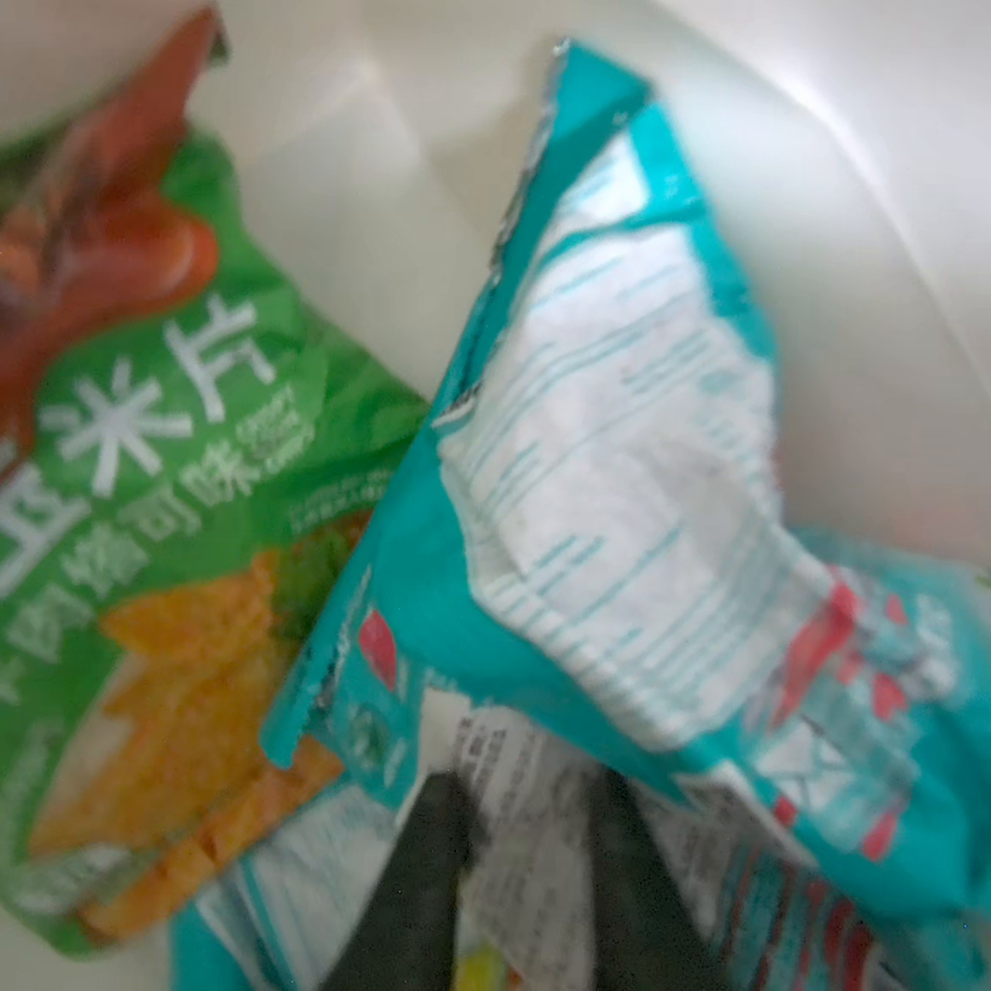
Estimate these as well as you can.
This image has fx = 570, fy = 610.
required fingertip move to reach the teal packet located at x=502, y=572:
Left: 0.00 metres, up: 0.05 metres, back: 0.01 metres
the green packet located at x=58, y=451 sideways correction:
Left: 0.07 metres
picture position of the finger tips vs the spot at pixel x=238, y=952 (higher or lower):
Higher
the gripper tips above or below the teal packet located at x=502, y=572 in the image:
Below
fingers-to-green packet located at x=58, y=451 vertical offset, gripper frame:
Up: 0.05 metres
